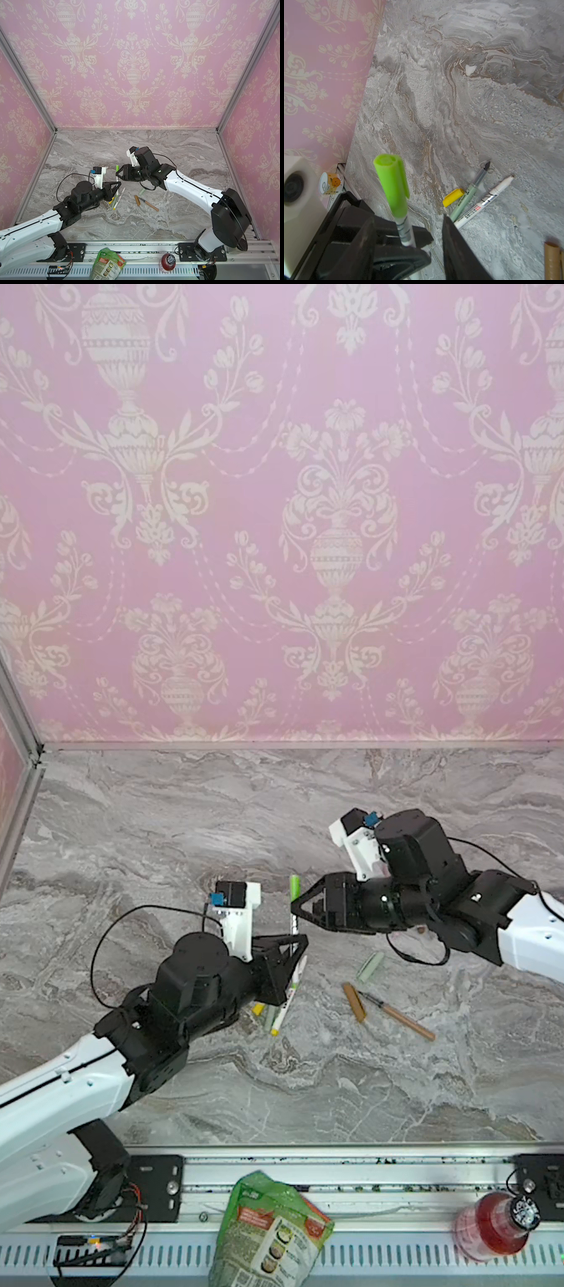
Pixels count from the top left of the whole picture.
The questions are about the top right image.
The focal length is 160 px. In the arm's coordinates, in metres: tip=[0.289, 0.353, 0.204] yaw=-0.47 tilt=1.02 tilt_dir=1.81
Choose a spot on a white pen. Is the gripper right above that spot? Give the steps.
White pen: at (484, 201)
Where the gripper would land: (500, 197)
Error right in the image ≈ -0.021 m
Error up in the image ≈ -0.006 m
Image right, in the arm's axes = (cos(yaw), sin(yaw)) = (cos(-0.47), sin(-0.47)) = (0.892, -0.453)
Image up, in the arm's axes = (-sin(yaw), cos(yaw)) = (0.453, 0.892)
Move = error right × image right + error up × image up = -0.021 × (0.892, -0.453) + (-0.006) × (0.453, 0.892) = (-0.021, 0.004) m
New position = tip + move = (0.289, 0.353) + (-0.021, 0.004) = (0.268, 0.357) m
Distance to move = √((-0.021)² + 0.004²) = 0.021 m
Lined up (within 0.02 m)? 0.021 ≥ 0.02, so no
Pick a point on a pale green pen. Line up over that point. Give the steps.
Pale green pen: at (470, 194)
Where the gripper would land: (500, 197)
Error right in the image ≈ -0.040 m
Error up in the image ≈ 0.002 m
Image right, in the arm's axes = (cos(yaw), sin(yaw)) = (cos(-0.47), sin(-0.47)) = (0.892, -0.453)
Image up, in the arm's axes = (-sin(yaw), cos(yaw)) = (0.453, 0.892)
Move = error right × image right + error up × image up = -0.040 × (0.892, -0.453) + 0.002 × (0.453, 0.892) = (-0.035, 0.020) m
New position = tip + move = (0.289, 0.353) + (-0.035, 0.020) = (0.254, 0.373) m
Distance to move = √((-0.035)² + 0.020²) = 0.040 m
Lined up already (within 0.02 m)? 0.040 ≥ 0.02, so no
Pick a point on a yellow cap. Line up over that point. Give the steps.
Yellow cap: at (453, 197)
Where the gripper would land: (500, 197)
Error right in the image ≈ -0.072 m
Error up in the image ≈ -0.005 m
Image right, in the arm's axes = (cos(yaw), sin(yaw)) = (cos(-0.47), sin(-0.47)) = (0.892, -0.453)
Image up, in the arm's axes = (-sin(yaw), cos(yaw)) = (0.453, 0.892)
Move = error right × image right + error up × image up = -0.072 × (0.892, -0.453) + (-0.005) × (0.453, 0.892) = (-0.066, 0.028) m
New position = tip + move = (0.289, 0.353) + (-0.066, 0.028) = (0.223, 0.381) m
Distance to move = √((-0.066)² + 0.028²) = 0.072 m
Lined up already (within 0.02 m)? 0.072 ≥ 0.02, so no
